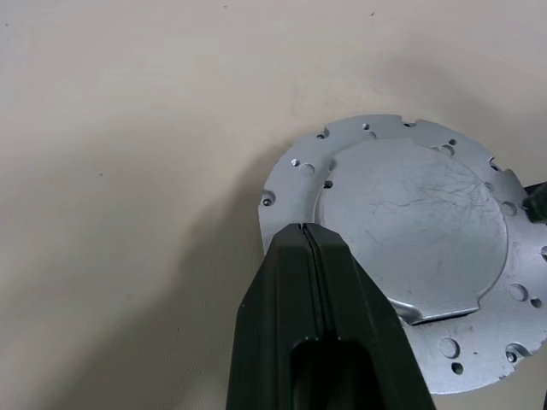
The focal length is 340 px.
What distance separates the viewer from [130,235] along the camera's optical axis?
0.415 ft

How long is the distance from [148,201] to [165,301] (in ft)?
0.134

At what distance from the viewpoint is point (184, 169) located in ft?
0.466

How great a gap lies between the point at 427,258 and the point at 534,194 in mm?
49

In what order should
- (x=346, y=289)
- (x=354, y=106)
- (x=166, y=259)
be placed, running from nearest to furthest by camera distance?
(x=346, y=289)
(x=166, y=259)
(x=354, y=106)

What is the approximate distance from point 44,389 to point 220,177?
9.4 centimetres

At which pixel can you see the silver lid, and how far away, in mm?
(409, 214), 106 mm

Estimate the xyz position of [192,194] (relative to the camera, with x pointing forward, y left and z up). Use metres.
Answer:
(0.137, 0.033, 0.005)

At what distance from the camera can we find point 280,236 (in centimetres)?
8.7

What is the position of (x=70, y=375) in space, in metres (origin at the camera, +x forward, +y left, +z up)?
(0.104, 0.064, -0.054)

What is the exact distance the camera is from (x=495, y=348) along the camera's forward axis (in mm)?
92

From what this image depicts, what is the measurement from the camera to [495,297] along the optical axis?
98 millimetres

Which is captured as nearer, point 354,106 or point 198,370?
point 198,370

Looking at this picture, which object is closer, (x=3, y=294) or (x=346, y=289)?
(x=346, y=289)

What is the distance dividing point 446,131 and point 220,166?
0.093 meters

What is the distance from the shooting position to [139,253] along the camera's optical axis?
4.88 inches

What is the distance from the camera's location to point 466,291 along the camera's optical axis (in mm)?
96

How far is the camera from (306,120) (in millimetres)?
165
